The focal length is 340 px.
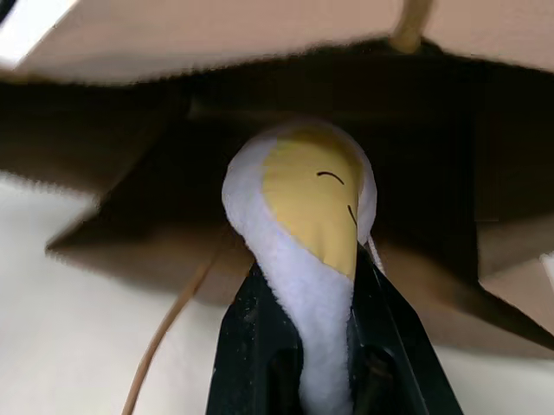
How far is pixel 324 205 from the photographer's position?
6.4 cm

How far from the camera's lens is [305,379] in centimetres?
5.8

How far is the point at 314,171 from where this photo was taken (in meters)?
0.070

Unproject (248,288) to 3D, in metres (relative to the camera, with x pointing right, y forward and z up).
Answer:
(-0.005, 0.066, -0.016)

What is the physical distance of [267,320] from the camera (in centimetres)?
6.0

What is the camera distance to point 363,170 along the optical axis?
8.6 centimetres

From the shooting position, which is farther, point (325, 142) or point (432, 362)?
point (325, 142)

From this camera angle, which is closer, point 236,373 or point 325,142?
point 236,373

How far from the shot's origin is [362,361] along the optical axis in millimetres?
56

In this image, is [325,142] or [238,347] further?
[325,142]

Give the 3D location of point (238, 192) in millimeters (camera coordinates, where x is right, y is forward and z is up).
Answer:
(-7, 73, 3)

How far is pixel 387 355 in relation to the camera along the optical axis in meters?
0.056

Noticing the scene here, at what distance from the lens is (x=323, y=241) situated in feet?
0.198

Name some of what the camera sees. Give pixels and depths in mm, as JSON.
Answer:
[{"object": "egg toy", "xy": [303, 217], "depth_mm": 61}]

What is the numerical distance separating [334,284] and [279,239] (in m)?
0.013
